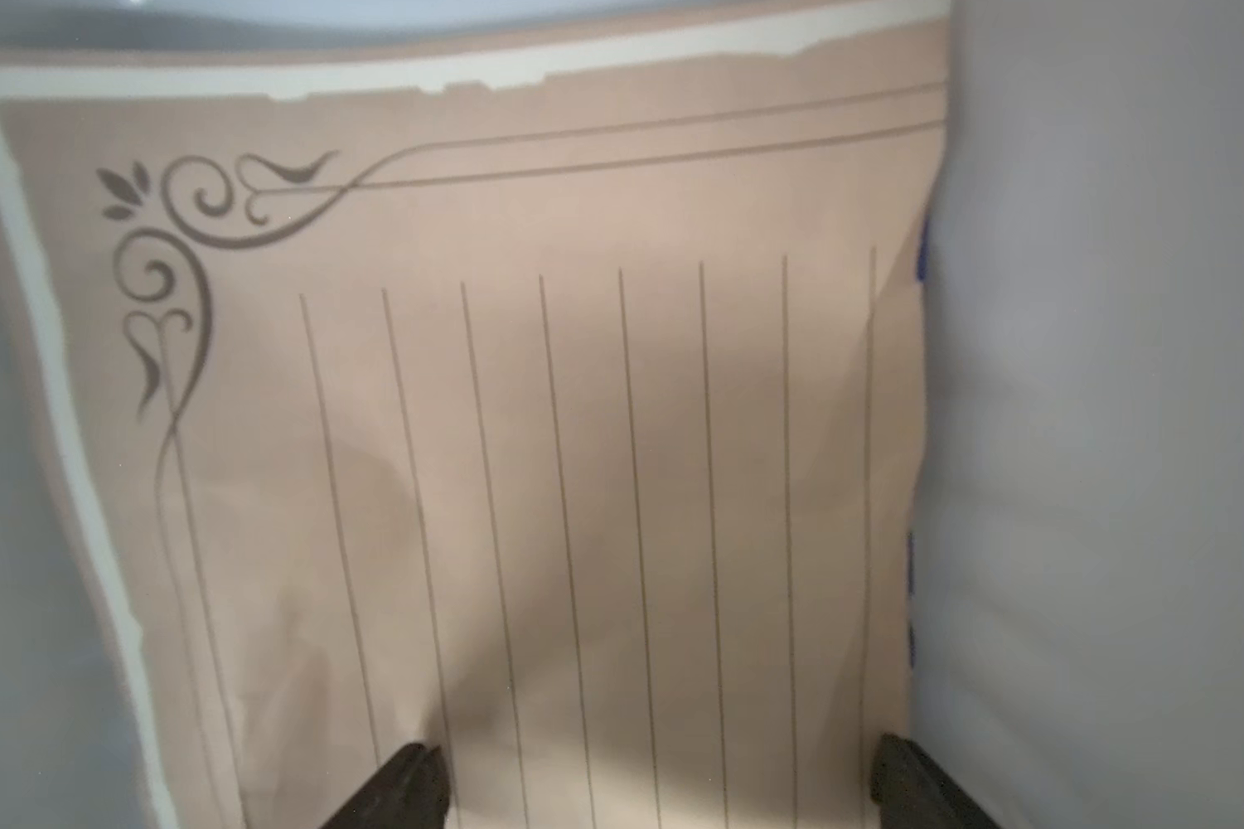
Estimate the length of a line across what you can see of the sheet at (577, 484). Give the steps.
Actual size ≈ 14.7 cm
Edges: (67, 525), (922, 457)
Size in pixels = √((922 - 67)² + (525 - 457)²) = 858 px
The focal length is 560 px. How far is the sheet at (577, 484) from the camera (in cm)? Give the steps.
Depth = focal length · actual size / size in pixels = 560 · 14.7 / 858 = 9.6 cm
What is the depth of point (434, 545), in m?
0.093
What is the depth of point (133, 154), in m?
0.081
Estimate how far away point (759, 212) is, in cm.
8.2
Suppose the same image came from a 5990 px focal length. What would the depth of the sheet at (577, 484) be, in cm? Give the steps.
Depth = focal length · actual size / size in pixels = 5990 · 14.7 / 858 = 102.6 cm
